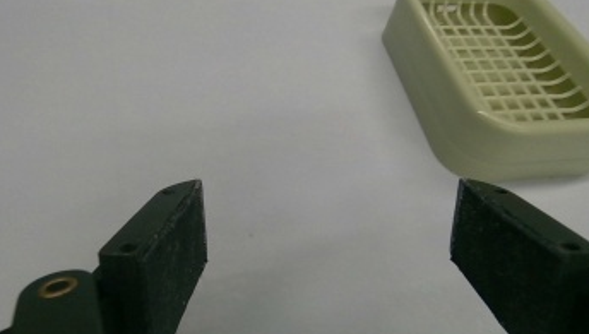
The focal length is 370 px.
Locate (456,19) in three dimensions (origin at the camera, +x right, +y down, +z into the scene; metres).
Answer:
(0.096, -0.087, 0.223)

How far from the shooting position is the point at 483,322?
0.131 meters

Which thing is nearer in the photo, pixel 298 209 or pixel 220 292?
pixel 220 292

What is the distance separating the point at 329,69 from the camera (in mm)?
209

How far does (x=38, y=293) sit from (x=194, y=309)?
0.233ft

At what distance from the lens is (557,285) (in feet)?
0.216

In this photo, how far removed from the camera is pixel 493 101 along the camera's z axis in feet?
0.596

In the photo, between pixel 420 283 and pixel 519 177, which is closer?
pixel 420 283

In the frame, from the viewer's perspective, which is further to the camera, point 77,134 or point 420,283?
point 77,134

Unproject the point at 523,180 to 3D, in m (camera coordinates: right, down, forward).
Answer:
(0.106, 0.006, 0.173)

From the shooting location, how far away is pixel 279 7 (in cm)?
24.1

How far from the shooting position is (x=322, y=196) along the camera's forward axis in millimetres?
158

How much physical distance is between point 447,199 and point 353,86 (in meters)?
0.078

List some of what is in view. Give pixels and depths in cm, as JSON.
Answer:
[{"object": "soap dish", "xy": [511, 79], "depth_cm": 19.7}]

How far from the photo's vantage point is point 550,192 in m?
0.170

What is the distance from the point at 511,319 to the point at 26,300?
0.303 feet

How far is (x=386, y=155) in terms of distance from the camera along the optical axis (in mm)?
175

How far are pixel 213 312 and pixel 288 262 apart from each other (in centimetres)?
3.2
